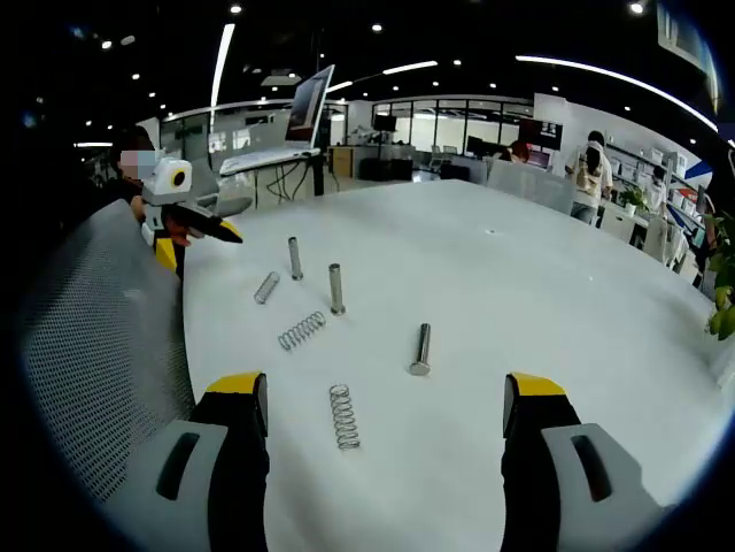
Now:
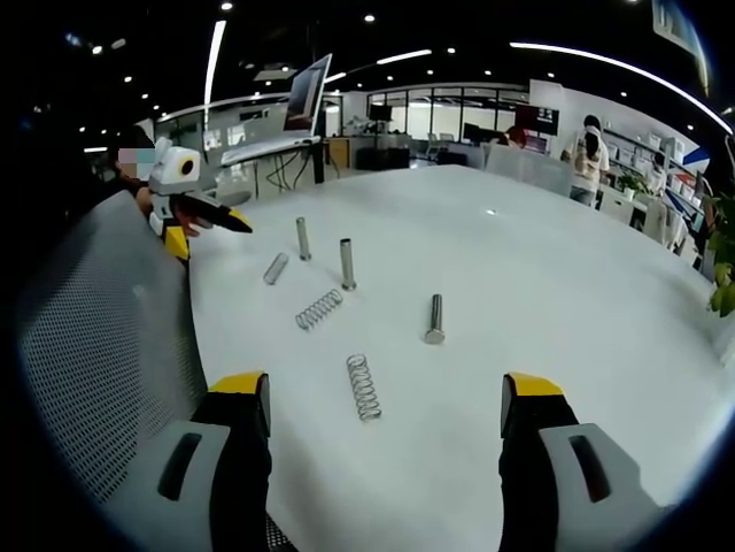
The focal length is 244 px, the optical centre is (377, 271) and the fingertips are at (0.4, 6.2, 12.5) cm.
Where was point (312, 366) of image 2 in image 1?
[295, 390]
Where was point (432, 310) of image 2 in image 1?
[419, 340]
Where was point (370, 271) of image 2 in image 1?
[360, 293]
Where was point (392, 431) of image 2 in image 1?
[375, 456]
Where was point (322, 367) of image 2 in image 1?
[304, 391]
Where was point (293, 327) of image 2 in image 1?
[276, 347]
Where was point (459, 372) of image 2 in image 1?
[444, 403]
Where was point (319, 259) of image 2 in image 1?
[311, 279]
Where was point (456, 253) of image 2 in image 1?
[450, 276]
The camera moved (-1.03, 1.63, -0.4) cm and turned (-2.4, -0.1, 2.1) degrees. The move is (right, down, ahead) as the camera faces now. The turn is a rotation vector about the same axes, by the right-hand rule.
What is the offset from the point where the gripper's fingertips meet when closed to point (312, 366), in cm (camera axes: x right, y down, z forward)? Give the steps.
Match in image 1: (295, 390)
Lens distortion: too large to triangulate
Estimated depth ≈ 18.1 cm
Right of the camera ≈ -5.2 cm
Down from the camera ≈ 7.6 cm
From the fingertips = (right, down, depth) - fingertips = (-5.2, 7.6, 18.1) - (0.4, 6.2, 12.5) = (-5.6, 1.4, 5.6) cm
Between the fingers? no
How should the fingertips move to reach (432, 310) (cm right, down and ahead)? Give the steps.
Match in image 1: (419, 340)
Lens distortion: too large to triangulate
Estimated depth ≈ 22.7 cm
Right of the camera ≈ 5.3 cm
Down from the camera ≈ 3.7 cm
From the fingertips = (right, down, depth) - fingertips = (5.3, 3.7, 22.7) - (0.4, 6.2, 12.5) = (4.9, -2.5, 10.2) cm
Between the fingers? no
